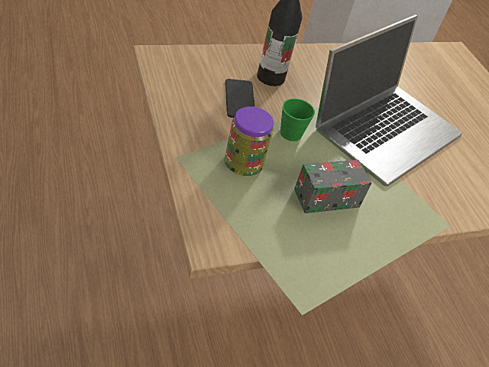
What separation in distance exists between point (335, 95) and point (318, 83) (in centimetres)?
18.0

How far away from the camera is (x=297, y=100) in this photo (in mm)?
1297

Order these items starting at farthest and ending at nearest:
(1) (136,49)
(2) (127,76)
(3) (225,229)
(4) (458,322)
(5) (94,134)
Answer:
1. (2) (127,76)
2. (5) (94,134)
3. (4) (458,322)
4. (1) (136,49)
5. (3) (225,229)

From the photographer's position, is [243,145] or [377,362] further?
[377,362]

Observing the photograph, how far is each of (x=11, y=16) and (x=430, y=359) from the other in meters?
2.26

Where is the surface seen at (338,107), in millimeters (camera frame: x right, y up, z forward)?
(231, 186, 1356)

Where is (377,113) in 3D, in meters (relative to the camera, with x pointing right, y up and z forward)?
(0.341, 0.179, 1.419)

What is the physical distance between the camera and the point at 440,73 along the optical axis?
64.24 inches

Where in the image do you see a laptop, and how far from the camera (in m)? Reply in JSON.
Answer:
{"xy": [379, 106], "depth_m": 1.441}

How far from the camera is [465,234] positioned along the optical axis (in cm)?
121.5

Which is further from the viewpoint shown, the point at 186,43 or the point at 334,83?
the point at 186,43

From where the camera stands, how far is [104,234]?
5.959ft

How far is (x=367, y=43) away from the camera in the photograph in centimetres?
129.3

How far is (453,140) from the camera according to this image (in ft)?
4.61

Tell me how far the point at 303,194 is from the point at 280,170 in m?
0.10

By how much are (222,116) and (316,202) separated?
0.34 m

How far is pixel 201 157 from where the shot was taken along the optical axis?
1.22m

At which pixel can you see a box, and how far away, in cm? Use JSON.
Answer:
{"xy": [331, 186], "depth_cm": 111.4}

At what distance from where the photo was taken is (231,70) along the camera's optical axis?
1.46 metres
